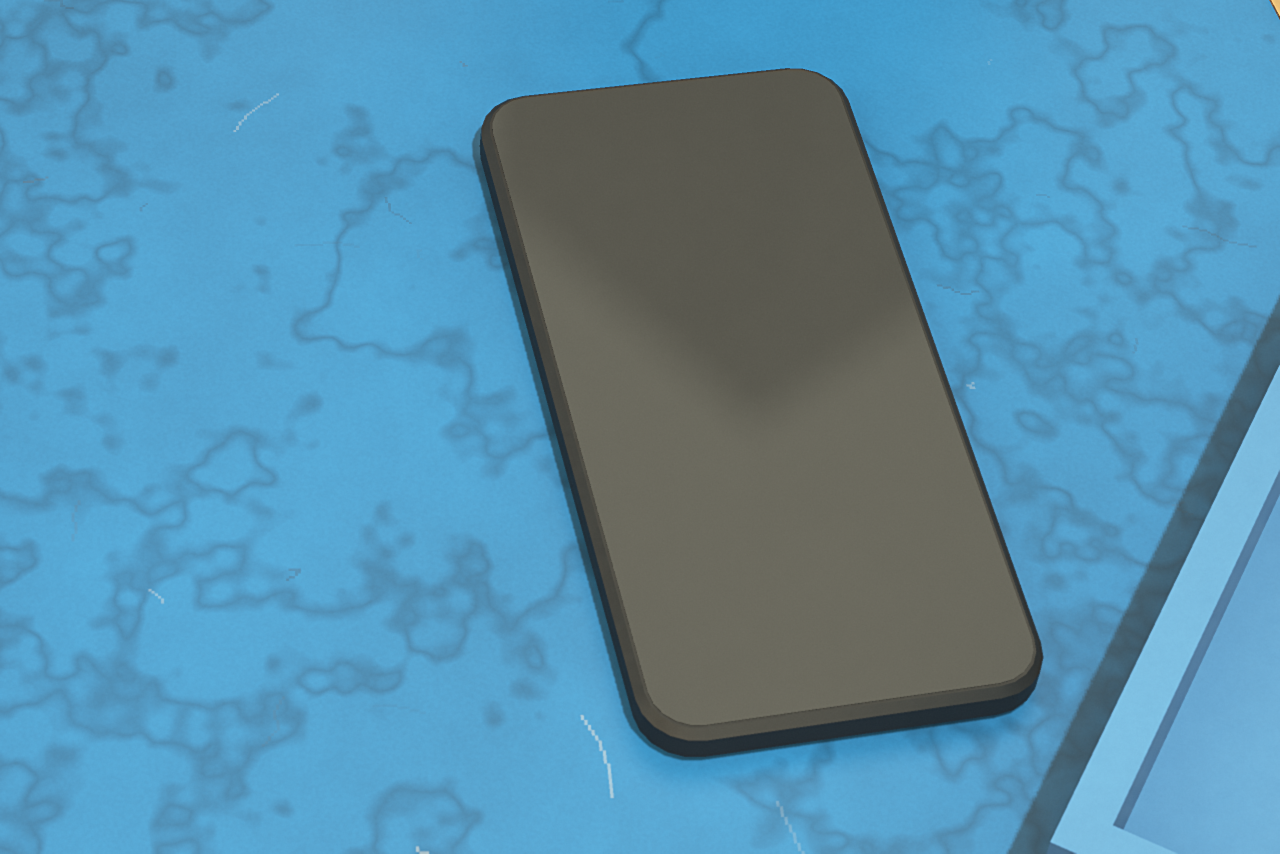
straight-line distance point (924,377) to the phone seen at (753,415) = 33 mm
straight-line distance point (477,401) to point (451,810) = 87 mm
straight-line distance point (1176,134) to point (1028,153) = 31 mm
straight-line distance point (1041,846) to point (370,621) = 120 mm
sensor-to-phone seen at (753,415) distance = 683 mm
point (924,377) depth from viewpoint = 692 mm
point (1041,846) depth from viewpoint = 641 mm
